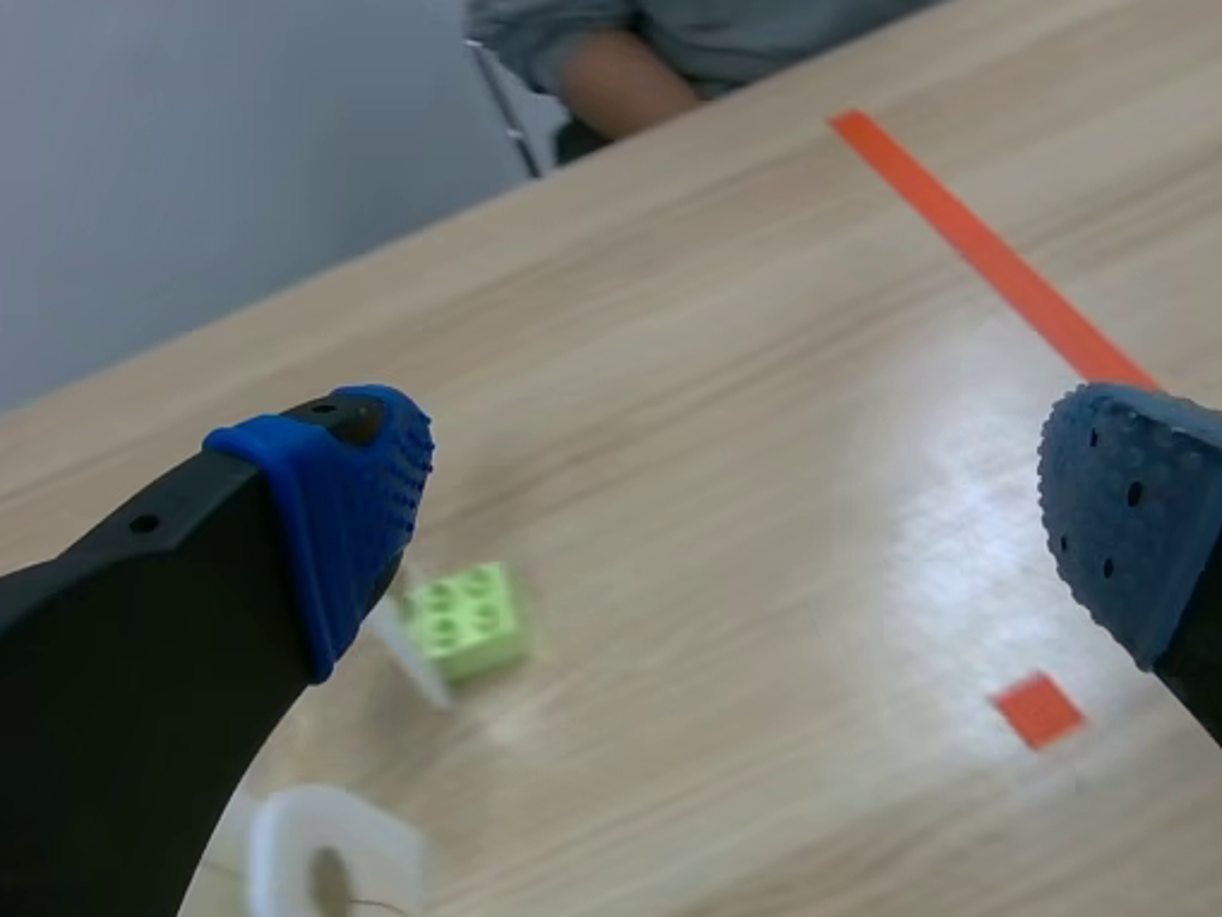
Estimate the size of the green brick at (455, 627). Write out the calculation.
Real span ≈ 3.8 cm
Edges: (417, 640), (518, 608)
Span in pixels = √((518 - 417)² + (640 - 608)²) = 106 px
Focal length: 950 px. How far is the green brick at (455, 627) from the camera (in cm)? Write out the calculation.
Depth = focal length × real span / span in pixels = 950 × 3.8 / 106 = 34.1 cm
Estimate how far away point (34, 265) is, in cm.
83.1
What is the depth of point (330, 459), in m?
0.100
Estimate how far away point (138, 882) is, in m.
0.078
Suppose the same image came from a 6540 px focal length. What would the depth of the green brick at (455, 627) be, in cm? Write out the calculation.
Depth = focal length × real span / span in pixels = 6540 × 3.8 / 106 = 234.5 cm
